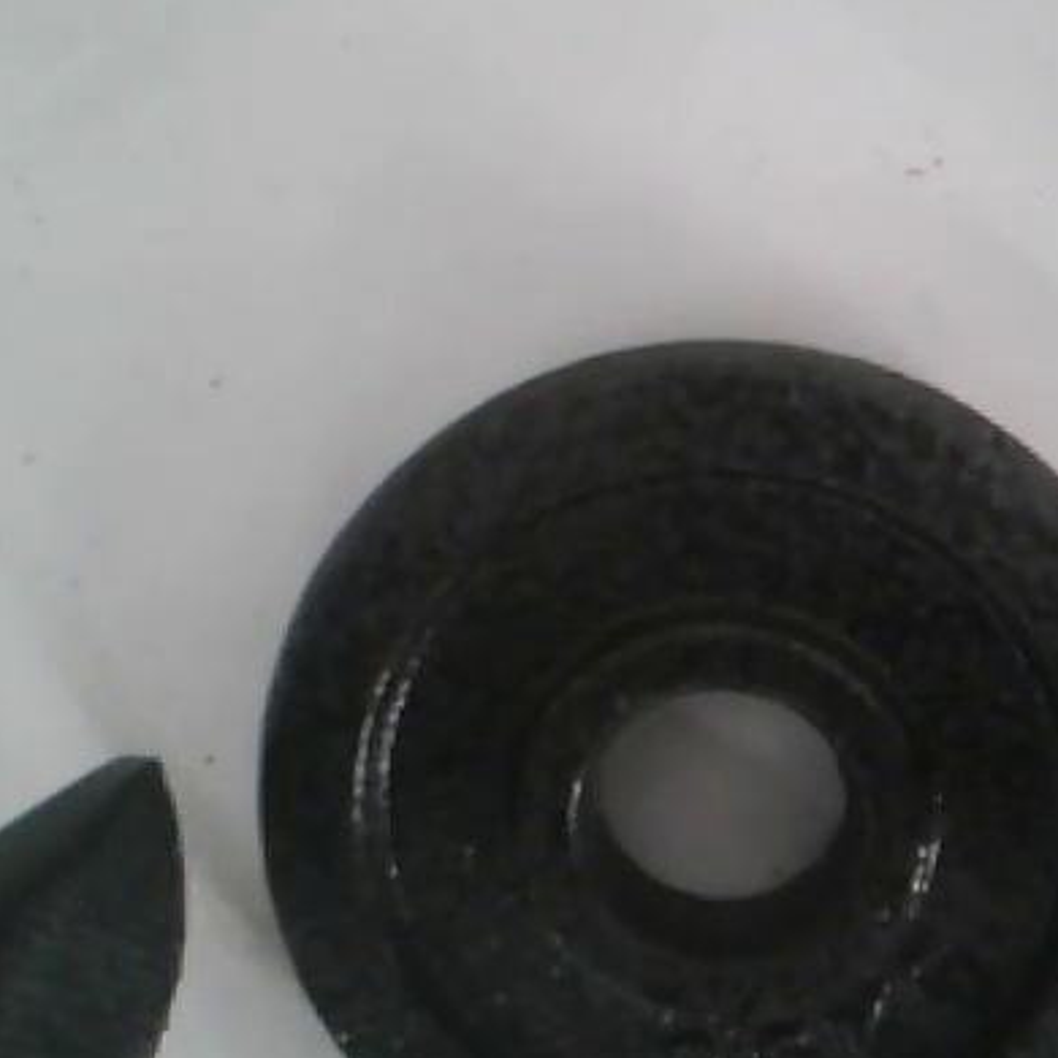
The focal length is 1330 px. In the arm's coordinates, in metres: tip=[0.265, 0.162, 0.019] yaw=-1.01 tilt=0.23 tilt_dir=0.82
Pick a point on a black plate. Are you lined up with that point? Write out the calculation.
Black plate: at (1002, 690)
Where the gripper would land: (728, 767)
Error right in the picture ~ 0.026 m
Error up in the picture ~ 0.013 m
Picture right, in the arm's axes = (cos(yaw), sin(yaw)) = (cos(-1.01), sin(-1.01)) = (0.532, -0.847)
Picture up, in the arm's axes = (-sin(yaw), cos(yaw)) = (0.847, 0.532)
Move = error right * picture right + error up * picture up = 0.026 * (0.532, -0.847) + 0.013 * (0.847, 0.532) = (0.025, -0.015) m
New position = tip + move = (0.265, 0.162) + (0.025, -0.015) = (0.290, 0.147) m
Distance to move = sqrt(0.025**2 + (-0.015)**2) = 0.029 m
Lined up (within 0.02 m)? 0.029 >= 0.02, so no
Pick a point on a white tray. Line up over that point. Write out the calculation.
White tray: at (679, 123)
Where the gripper would land: (728, 767)
Error right in the picture ~ -0.007 m
Error up in the picture ~ 0.067 m
Picture right, in the arm's axes = (cos(yaw), sin(yaw)) = (cos(-1.01), sin(-1.01)) = (0.532, -0.847)
Picture up, in the arm's axes = (-sin(yaw), cos(yaw)) = (0.847, 0.532)
Move = error right * picture right + error up * picture up = -0.007 * (0.532, -0.847) + 0.067 * (0.847, 0.532) = (0.053, 0.042) m
New position = tip + move = (0.265, 0.162) + (0.053, 0.042) = (0.318, 0.204) m
Distance to move = sqrt(0.053**2 + 0.042**2) = 0.068 m
Lined up before the move (within 0.02 m)? 0.068 >= 0.02, so no
